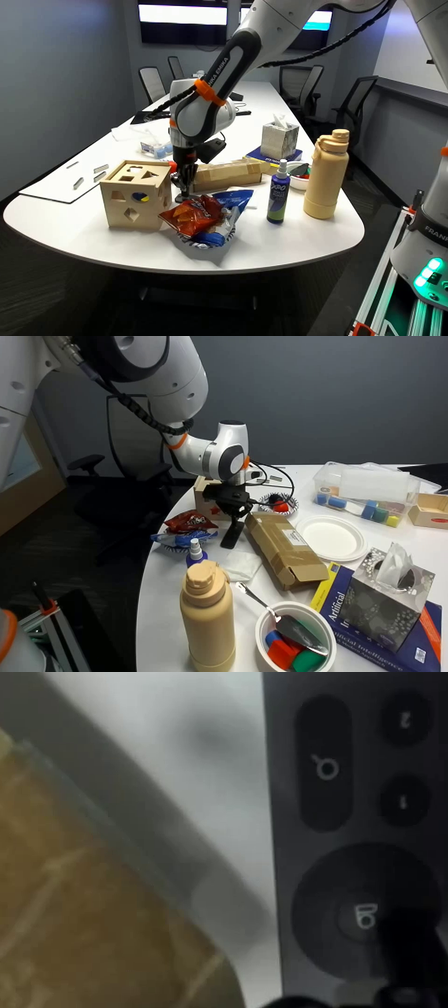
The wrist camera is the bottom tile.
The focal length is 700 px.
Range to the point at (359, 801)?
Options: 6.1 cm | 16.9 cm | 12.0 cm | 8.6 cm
16.9 cm
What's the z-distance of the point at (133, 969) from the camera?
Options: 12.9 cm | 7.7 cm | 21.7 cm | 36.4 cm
12.9 cm
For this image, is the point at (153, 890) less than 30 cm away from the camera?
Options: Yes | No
Yes
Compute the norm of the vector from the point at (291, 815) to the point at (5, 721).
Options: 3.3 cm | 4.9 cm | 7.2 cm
7.2 cm
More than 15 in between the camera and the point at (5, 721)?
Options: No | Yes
No
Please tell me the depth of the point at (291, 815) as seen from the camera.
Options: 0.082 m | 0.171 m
0.171 m
